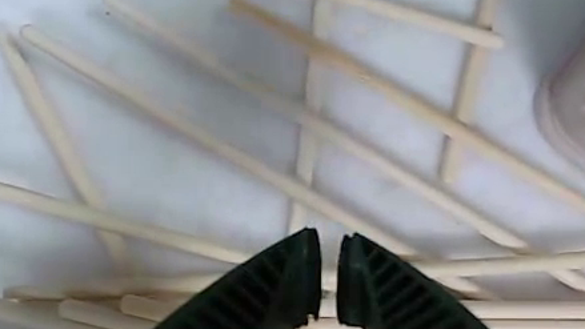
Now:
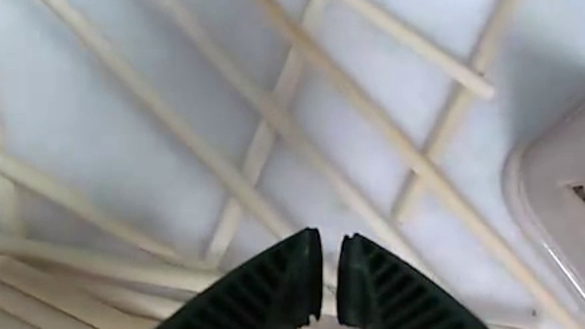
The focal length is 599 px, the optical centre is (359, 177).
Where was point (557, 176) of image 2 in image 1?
[581, 103]
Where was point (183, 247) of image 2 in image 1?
hidden
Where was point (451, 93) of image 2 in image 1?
[465, 53]
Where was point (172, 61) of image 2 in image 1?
[214, 101]
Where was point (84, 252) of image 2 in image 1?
[189, 277]
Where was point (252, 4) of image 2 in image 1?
[266, 31]
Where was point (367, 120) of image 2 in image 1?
[393, 101]
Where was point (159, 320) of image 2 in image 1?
hidden
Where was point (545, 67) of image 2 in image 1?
out of view
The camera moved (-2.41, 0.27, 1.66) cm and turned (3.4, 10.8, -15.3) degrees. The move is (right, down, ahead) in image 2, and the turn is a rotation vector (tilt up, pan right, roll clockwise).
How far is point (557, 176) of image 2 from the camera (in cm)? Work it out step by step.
Same point in image 1: (581, 103)
Lens distortion: small
Corrected for the turn = (581, 103) rotated by (-3.4, -10.8, 15.3) degrees = (467, 185)
Disparity in x = 467 - 557 = -90 px
Pixels from centre = 467 - 359 = 108 px
Depth = (focal length * move right - pixels from centre * move ahead) / disparity = (599 * (-2.41) - 108 * 1.66) / (-90) = (-1443.59 - 179.28) / (-90) = -1622.87 / (-90) = 18.0 cm
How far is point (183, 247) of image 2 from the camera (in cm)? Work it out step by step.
Same point in image 1: hidden, so can't triangulate
Estimated depth: about 16.7 cm
